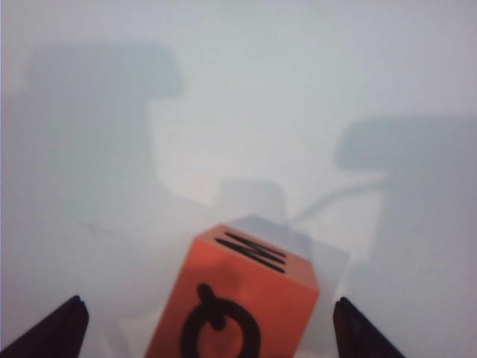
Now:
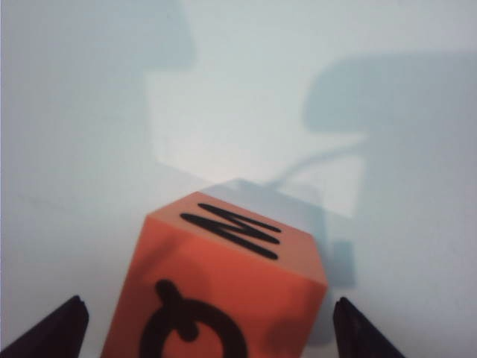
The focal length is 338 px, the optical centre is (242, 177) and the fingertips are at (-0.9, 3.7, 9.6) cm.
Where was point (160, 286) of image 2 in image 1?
[200, 288]
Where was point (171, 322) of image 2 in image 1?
[206, 315]
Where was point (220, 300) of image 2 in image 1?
[242, 300]
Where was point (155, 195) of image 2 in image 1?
[187, 226]
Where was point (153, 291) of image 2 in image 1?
[195, 293]
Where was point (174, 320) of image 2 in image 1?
[208, 314]
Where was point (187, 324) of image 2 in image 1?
[218, 317]
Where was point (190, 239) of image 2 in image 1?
[224, 255]
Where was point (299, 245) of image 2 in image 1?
[300, 265]
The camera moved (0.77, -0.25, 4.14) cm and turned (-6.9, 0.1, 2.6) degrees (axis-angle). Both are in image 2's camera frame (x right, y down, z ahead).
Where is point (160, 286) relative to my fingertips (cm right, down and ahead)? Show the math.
Match in image 1: (200, 288)
Lens distortion: small
Without the rotation = (200, 288) rotated by (6.9, -0.1, -2.6) degrees = (205, 246)
Shift in x = 205 − 160 = 45 px
Pixels from centre = 205 − 242 = -37 px
Depth = (focal length × move right − pixels from centre × move ahead) ÷ shift = (338 × 0.77 − (-37) × 4.14) ÷ 45 = (260.26 − (-153.18)) ÷ 45 = 413.44 ÷ 45 = 9.2 cm
Right of the camera = (x − centre x) × depth ÷ focal length = (160 − 242) × 9.2 ÷ 338 = -2.2 cm
Down from the camera = (y − centre y) × depth ÷ focal length = (286 − 177) × 9.2 ÷ 338 = 3.0 cm
From the fingertips = (right, down, depth) − fingertips = (-2.2, 3.0, 9.2) − (-0.9, 3.7, 9.6) = (-1.3, -0.7, -0.4) cm
Between the fingers? yes
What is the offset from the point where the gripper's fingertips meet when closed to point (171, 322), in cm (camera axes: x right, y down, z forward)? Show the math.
Match in image 1: (206, 315)
Lens distortion: small
Without the rotation = (206, 315) rotated by (6.9, -0.1, -2.6) degrees = (212, 271)
Shift in y = 271 − 322 = -51 px
Pixels from centre = 271 − 177 = 94 px
Depth = (focal length × move down − pixels from centre × move ahead) ÷ shift = (338 × (-0.25) − 94 × 4.14) ÷ (-51) = (-84.5 − 389.16) ÷ (-51) = -473.66 ÷ (-51) = 9.3 cm
Right of the camera = (x − centre x) × depth ÷ focal length = (171 − 242) × 9.3 ÷ 338 = -2.0 cm
Down from the camera = (y − centre y) × depth ÷ focal length = (322 − 177) × 9.3 ÷ 338 = 4.0 cm
From the fingertips = (right, down, depth) − fingertips = (-2.0, 4.0, 9.3) − (-0.9, 3.7, 9.6) = (-1.1, 0.3, -0.3) cm
Between the fingers? yes
